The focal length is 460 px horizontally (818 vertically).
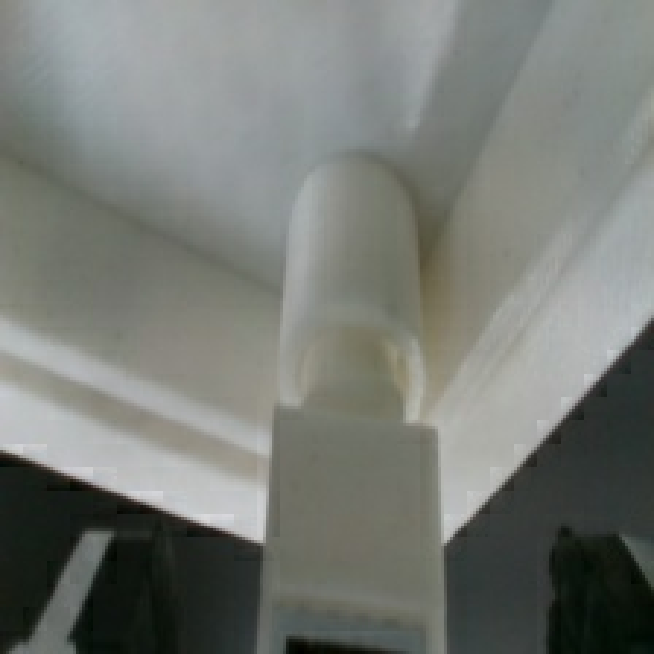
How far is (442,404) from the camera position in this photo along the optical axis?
9.9cm

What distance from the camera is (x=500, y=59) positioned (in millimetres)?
91

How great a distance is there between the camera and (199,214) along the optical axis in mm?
108

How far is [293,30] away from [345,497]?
2.04 inches

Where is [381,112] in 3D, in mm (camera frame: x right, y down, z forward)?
(10, -25, 97)

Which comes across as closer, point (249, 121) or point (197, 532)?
point (249, 121)

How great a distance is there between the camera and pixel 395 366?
0.293 ft

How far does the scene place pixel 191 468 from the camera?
11.3 cm

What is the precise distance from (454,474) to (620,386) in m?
0.07

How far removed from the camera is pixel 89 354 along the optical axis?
93 mm

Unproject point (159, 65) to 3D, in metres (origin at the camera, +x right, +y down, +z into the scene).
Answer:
(-0.035, -0.029, 0.093)

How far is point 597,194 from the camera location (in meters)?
0.07

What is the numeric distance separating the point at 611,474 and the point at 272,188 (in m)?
0.14

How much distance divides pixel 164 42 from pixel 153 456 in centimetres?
5.4

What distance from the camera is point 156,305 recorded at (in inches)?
4.02

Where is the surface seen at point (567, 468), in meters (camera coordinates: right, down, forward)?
(0.086, 0.030, 0.168)

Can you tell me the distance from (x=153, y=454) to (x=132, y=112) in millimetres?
44

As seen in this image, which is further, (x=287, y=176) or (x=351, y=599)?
(x=287, y=176)

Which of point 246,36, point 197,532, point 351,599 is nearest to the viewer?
point 351,599

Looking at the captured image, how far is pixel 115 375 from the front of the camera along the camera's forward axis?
0.310ft

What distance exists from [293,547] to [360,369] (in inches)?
0.91

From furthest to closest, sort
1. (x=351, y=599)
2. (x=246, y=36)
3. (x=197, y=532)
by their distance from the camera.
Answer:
1. (x=197, y=532)
2. (x=246, y=36)
3. (x=351, y=599)

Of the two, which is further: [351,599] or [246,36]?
[246,36]
